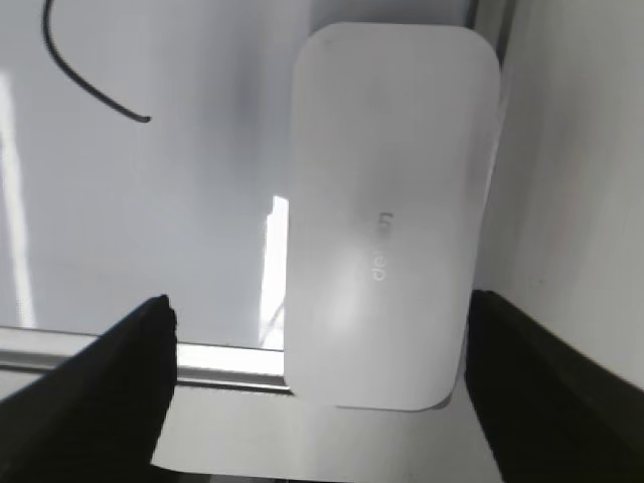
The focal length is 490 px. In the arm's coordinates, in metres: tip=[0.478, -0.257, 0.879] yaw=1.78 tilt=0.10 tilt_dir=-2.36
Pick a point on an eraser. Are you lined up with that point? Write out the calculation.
Eraser: at (388, 212)
Spot straight below the gripper: (325, 247)
Offset right in the picture ≈ 0.022 m
Offset up in the picture ≈ 0.013 m
Picture right, in the arm's axes = (cos(yaw), sin(yaw)) = (cos(1.78), sin(1.78)) = (-0.208, 0.978)
Picture up, in the arm's axes = (-sin(yaw), cos(yaw)) = (-0.978, -0.208)
Move = offset right · picture right + offset up · picture up = 0.022 · (-0.208, 0.978) + 0.013 · (-0.978, -0.208) = (-0.017, 0.019) m
Target = tip + move = (0.478, -0.257) + (-0.017, 0.019) = (0.461, -0.238) m
Distance to move = √((-0.017)² + 0.019²) = 0.025 m
Lined up (within 0.02 m)? 0.025 ≥ 0.02, so no
